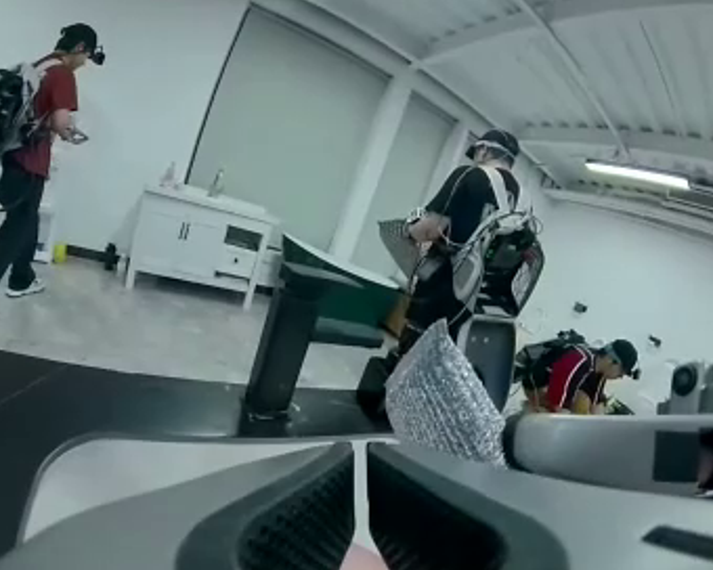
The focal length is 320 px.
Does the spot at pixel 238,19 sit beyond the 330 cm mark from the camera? No
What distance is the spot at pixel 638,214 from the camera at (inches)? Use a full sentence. The distance from the camera to the spot at pixel 638,214 is 132.7 in.
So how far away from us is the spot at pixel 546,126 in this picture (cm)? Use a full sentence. The estimated depth of the spot at pixel 546,126 from the camera is 313.9 cm.
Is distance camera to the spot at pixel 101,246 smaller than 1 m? No
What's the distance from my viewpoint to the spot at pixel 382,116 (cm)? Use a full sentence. The distance between the lens and the spot at pixel 382,116 is 295.3 cm.
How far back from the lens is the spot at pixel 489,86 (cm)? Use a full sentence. From the lens, the spot at pixel 489,86 is about 292.0 cm away.
